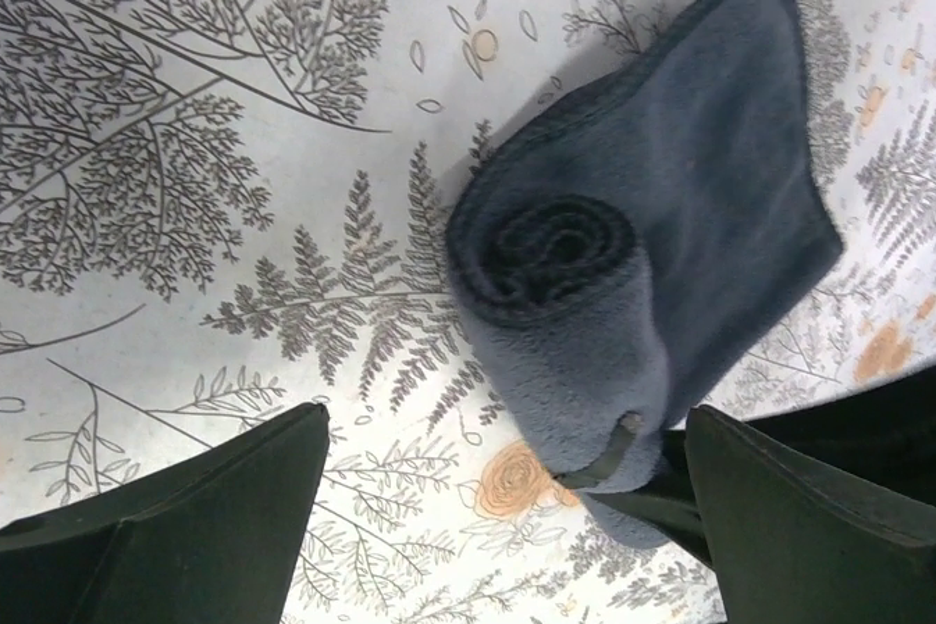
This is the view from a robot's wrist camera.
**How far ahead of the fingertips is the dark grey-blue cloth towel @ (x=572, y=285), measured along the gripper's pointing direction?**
30 mm.

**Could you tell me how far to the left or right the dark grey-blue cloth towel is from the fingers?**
17 mm right.

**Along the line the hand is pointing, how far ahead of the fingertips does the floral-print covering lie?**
33 mm.

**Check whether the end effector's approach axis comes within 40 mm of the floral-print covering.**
No.

